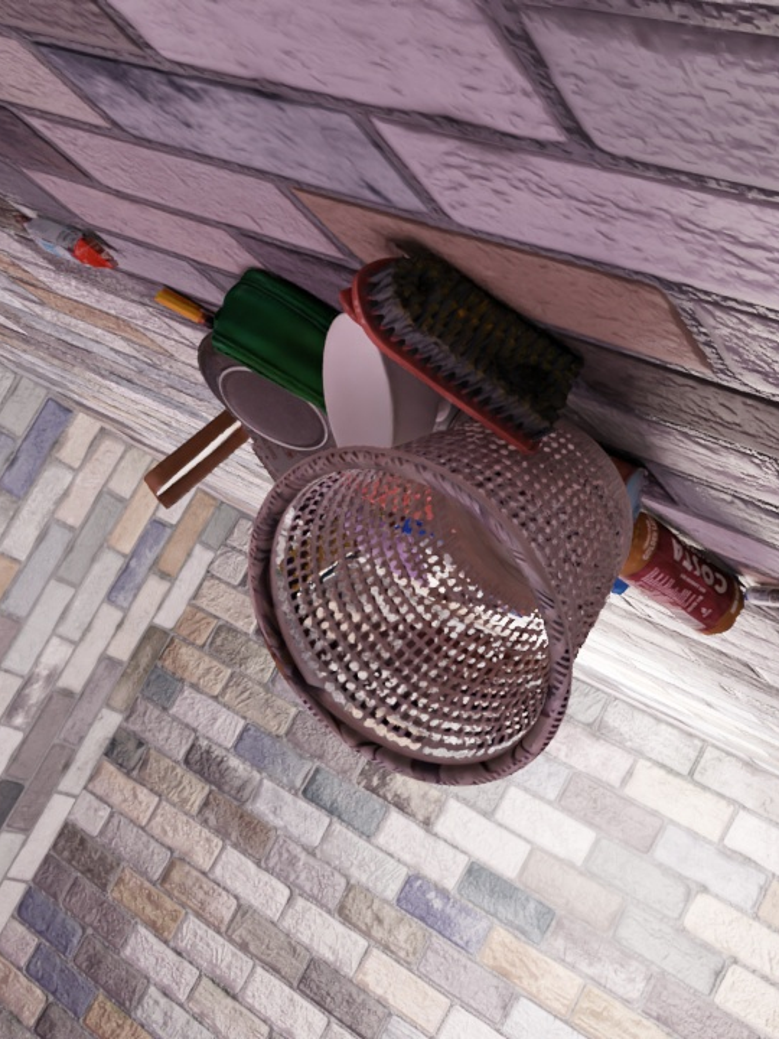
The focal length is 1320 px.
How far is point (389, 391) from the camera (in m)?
0.901
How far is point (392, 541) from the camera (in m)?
1.304
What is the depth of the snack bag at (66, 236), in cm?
118.7
